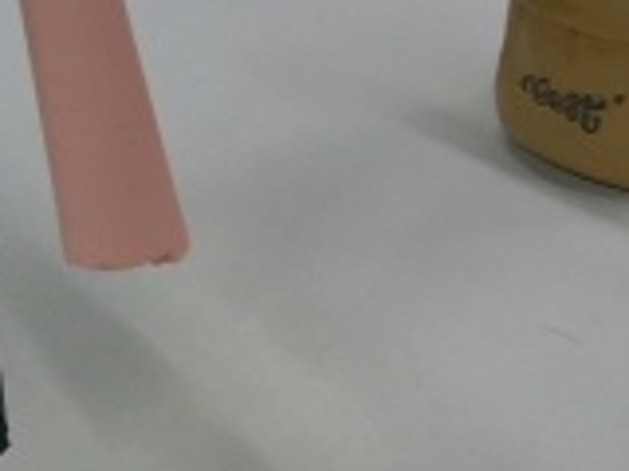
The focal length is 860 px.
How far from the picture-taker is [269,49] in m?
0.403

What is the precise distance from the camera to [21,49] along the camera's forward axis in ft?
1.470

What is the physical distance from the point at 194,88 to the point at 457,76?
0.119m

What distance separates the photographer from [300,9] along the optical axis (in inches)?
16.87

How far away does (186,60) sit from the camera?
1.340 ft

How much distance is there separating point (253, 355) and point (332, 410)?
33 millimetres

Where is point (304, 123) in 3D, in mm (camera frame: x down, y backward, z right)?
(-46, -350, -4)

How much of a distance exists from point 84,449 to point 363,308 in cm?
9.2

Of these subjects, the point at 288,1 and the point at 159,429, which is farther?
the point at 288,1

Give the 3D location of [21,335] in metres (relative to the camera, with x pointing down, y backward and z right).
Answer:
(0.033, -0.285, -0.097)

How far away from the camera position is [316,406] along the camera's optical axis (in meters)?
0.242

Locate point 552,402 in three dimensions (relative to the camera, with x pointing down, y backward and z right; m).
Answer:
(0.045, -0.228, 0.064)

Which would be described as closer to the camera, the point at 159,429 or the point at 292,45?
the point at 159,429

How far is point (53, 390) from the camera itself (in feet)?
0.866

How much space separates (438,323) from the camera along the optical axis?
0.256 m

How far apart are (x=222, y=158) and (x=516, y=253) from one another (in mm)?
128

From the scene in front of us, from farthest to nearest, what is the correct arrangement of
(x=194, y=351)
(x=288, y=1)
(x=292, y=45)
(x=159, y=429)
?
(x=288, y=1), (x=292, y=45), (x=194, y=351), (x=159, y=429)

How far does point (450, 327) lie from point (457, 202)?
5.8 cm

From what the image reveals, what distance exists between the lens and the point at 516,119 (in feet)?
0.980

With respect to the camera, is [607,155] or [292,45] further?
[292,45]

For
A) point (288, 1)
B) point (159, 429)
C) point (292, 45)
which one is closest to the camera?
point (159, 429)

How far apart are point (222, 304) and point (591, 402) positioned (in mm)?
119

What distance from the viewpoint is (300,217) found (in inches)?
12.04
